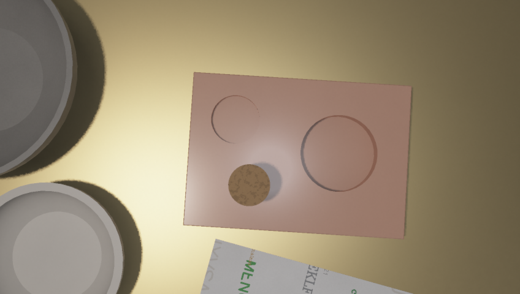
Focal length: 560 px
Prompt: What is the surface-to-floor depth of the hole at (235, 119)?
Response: 3 mm.

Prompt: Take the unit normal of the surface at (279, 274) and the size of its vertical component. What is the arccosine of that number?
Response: 0 deg.

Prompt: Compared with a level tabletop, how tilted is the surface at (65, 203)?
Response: 43 deg.

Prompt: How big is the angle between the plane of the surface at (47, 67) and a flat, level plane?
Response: 30 deg.

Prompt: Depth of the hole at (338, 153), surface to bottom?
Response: 10 mm.

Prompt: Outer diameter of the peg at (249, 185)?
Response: 22 mm.

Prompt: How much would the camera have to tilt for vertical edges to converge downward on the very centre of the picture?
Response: 3 deg.

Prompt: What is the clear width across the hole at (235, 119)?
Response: 28 mm.

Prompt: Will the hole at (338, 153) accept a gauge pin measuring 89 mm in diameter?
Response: No.

